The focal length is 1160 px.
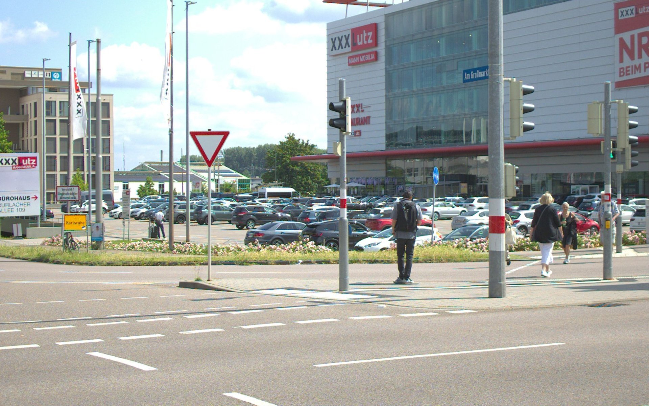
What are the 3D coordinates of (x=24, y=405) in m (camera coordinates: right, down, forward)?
(-2.26, 1.56, 8.80)

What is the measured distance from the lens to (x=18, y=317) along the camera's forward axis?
53.4 feet

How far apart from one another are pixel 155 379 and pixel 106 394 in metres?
0.69

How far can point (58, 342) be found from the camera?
1295cm

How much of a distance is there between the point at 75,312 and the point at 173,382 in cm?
760

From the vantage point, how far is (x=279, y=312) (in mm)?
15420

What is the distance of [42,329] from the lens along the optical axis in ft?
47.6

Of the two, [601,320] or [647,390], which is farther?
[601,320]

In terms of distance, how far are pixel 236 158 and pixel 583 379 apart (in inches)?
585

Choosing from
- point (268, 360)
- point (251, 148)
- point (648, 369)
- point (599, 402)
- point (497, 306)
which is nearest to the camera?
point (599, 402)

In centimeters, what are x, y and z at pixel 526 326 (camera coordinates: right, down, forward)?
(232, 144, 1320)

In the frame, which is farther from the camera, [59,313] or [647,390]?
[59,313]

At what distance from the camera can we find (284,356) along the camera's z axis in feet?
36.2

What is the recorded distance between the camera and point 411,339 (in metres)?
12.2

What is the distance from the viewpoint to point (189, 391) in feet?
29.9

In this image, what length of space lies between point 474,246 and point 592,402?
29.9 metres

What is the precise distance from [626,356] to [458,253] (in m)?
22.4

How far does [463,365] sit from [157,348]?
3.58 metres

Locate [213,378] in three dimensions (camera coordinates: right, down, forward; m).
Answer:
(-0.93, 1.51, 9.81)

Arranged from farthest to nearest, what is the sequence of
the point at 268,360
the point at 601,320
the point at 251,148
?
the point at 251,148, the point at 601,320, the point at 268,360

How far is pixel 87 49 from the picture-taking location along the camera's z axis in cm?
6093

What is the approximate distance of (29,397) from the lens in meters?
9.10

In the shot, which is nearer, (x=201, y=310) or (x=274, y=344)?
(x=274, y=344)
